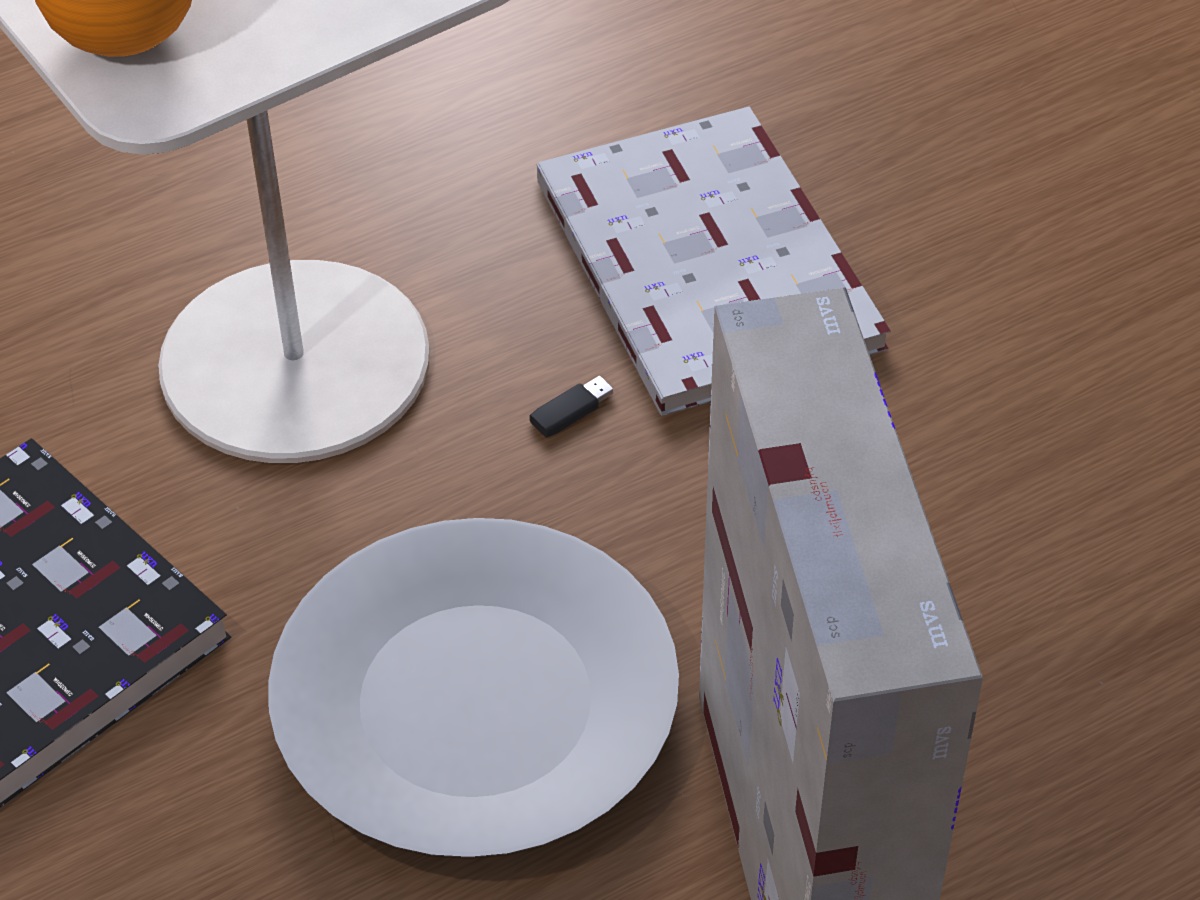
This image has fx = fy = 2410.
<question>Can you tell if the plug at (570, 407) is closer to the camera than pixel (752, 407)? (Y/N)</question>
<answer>N</answer>
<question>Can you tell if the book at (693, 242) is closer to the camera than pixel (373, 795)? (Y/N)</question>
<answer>N</answer>
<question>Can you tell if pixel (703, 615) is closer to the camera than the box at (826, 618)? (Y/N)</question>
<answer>N</answer>
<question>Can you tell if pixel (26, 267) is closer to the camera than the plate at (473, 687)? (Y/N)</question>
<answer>N</answer>
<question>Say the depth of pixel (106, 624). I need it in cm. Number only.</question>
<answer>119.1</answer>
